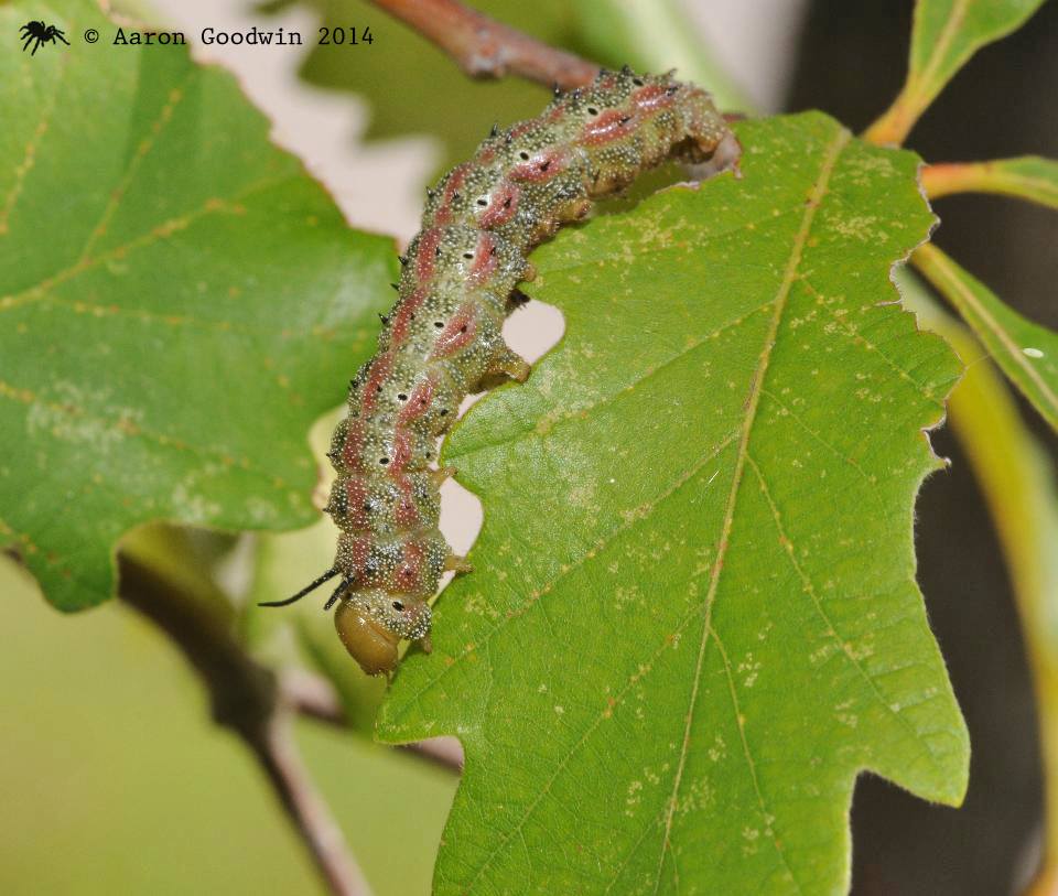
Looking at this photo, what's the depth of the green leaf at pixel column 699, row 543 (meters)? Answer in JSON.
=> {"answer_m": 0.082}
